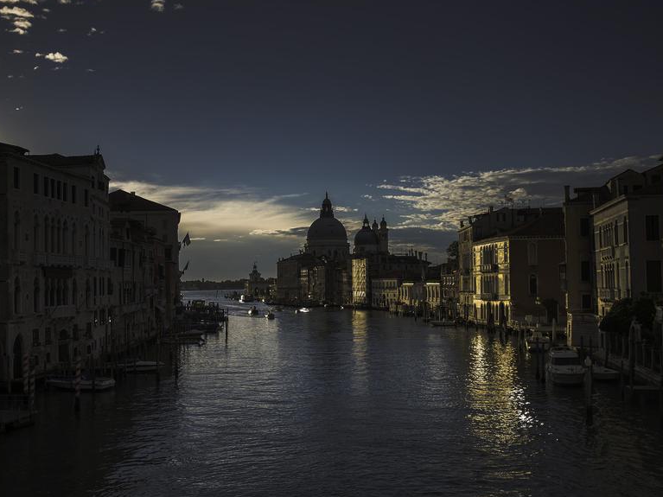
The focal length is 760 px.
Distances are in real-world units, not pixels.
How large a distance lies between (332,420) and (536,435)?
7.29m

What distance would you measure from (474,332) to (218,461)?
55.1 meters

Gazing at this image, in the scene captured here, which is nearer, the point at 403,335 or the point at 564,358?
the point at 564,358

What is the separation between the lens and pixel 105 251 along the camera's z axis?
1710 inches

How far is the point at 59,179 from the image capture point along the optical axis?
36.5m

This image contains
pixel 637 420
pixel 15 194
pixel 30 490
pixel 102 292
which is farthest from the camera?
pixel 102 292

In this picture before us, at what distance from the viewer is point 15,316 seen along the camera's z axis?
104 ft

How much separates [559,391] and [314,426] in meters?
12.8

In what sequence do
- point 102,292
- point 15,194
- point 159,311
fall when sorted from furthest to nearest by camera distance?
point 159,311, point 102,292, point 15,194

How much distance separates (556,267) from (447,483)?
4932 centimetres

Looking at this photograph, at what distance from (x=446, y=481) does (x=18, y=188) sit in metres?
22.6

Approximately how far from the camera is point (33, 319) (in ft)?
110

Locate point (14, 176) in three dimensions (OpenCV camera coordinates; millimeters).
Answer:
(-13492, -3050, 32198)

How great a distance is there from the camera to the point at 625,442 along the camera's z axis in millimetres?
23068

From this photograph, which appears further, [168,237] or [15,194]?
[168,237]

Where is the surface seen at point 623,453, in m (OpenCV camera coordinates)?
(8.38, 5.88, 21.81)

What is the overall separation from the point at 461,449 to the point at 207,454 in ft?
25.1

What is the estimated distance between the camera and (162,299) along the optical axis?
6943 cm

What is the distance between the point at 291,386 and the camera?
3670 cm

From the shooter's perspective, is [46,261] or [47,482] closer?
[47,482]

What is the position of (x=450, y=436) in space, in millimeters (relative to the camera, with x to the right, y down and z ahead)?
(3897, 6129, 24795)

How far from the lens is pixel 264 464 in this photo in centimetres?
2136

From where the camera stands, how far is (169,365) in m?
46.5
